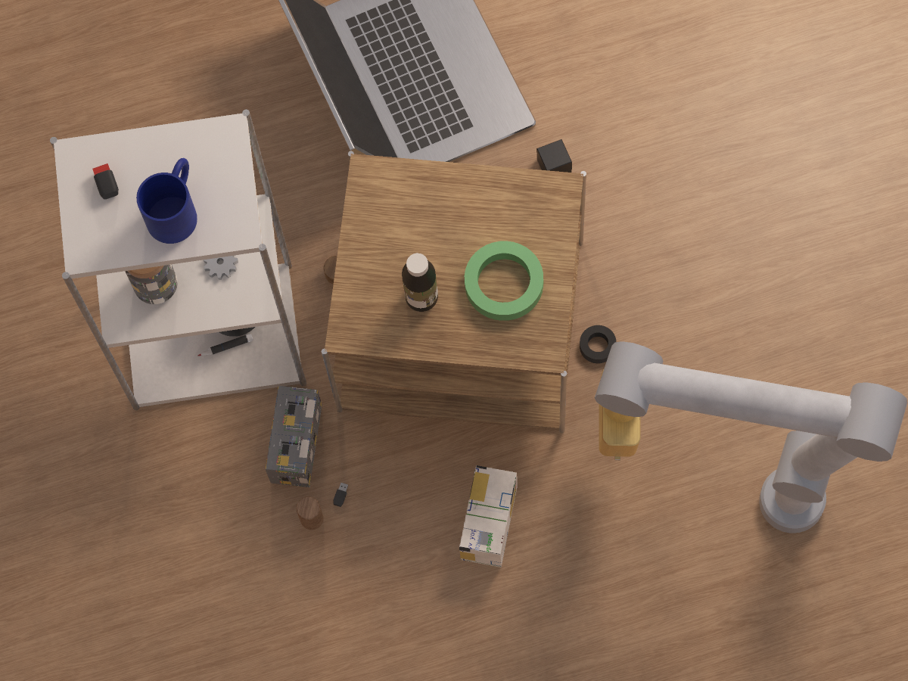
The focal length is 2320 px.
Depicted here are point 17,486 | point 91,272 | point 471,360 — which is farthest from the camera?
point 17,486

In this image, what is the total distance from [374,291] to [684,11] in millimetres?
808

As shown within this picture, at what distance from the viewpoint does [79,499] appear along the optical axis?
3551mm

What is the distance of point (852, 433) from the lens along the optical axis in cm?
302.8

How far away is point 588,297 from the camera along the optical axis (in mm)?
3632

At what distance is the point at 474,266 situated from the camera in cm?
333.6

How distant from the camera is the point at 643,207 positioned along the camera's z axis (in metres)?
3.680

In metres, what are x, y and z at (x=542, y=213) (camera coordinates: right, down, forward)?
(0.130, -0.186, 3.386)

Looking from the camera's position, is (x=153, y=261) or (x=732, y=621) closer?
(x=153, y=261)

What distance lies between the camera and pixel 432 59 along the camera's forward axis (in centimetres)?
376.5

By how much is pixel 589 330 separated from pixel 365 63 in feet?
1.926

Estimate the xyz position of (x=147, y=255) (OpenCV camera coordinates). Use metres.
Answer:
(-0.406, -0.113, 3.065)

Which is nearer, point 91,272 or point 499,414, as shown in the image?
point 91,272

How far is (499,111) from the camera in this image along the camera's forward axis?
3.731 m

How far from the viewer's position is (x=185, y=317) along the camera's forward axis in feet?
10.930

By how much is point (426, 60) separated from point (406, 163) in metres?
0.396

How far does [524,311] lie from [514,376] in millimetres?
156

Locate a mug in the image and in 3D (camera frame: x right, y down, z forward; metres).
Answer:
[168,205], at (-0.380, -0.180, 3.084)
